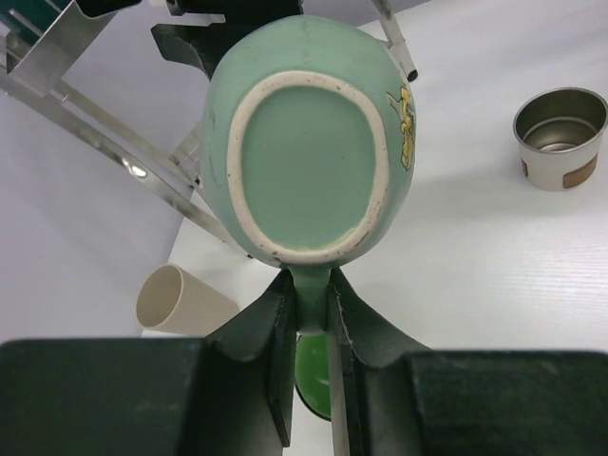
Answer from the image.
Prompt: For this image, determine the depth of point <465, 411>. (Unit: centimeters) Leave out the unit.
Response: 3.0

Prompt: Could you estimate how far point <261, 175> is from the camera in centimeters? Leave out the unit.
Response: 9.3

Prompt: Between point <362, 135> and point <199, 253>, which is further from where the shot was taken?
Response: point <199, 253>

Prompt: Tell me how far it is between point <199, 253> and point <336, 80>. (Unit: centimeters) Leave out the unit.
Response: 62.1

